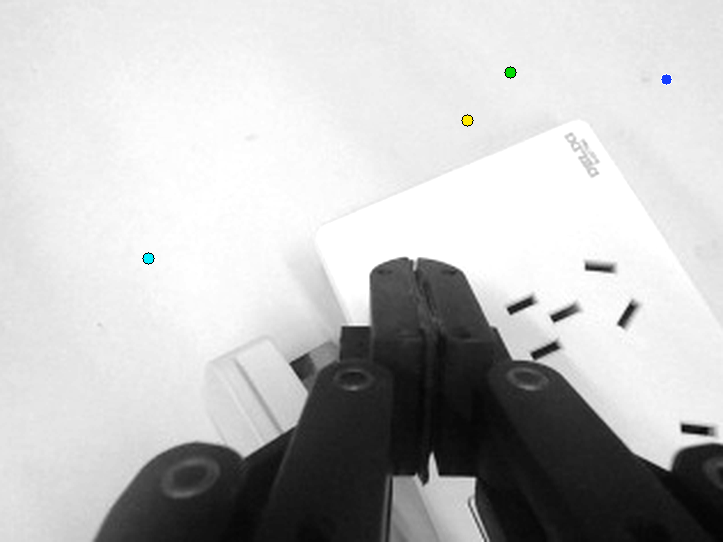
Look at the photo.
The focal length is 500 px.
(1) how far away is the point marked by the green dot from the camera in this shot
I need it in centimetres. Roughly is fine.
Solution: approximately 17 centimetres
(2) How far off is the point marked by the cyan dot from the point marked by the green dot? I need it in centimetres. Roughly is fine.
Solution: approximately 14 centimetres
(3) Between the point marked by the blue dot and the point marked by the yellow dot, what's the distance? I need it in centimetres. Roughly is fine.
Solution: approximately 7 centimetres
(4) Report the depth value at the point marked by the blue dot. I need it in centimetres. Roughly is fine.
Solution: approximately 17 centimetres
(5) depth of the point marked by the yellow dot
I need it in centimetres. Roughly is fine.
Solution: approximately 17 centimetres
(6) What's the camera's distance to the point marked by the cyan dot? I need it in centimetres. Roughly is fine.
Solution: approximately 16 centimetres
